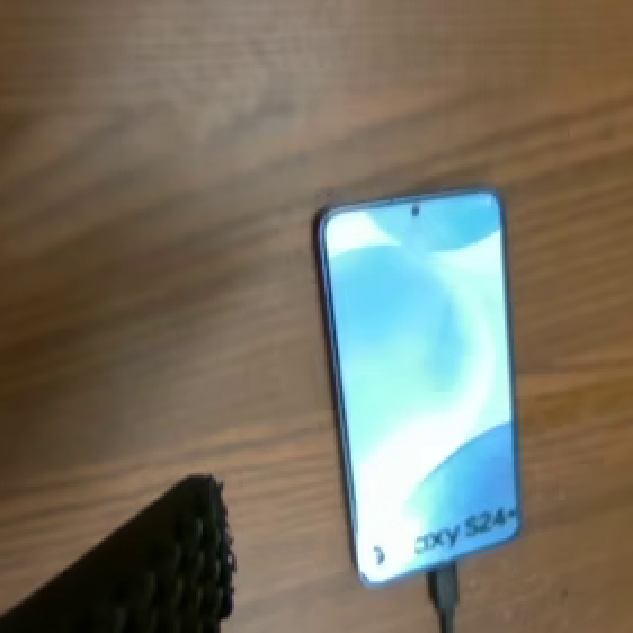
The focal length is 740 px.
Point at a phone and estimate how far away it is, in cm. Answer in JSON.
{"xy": [411, 248], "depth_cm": 27.8}
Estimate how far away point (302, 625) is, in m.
0.297
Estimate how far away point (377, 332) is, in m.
0.279
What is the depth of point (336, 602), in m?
0.302
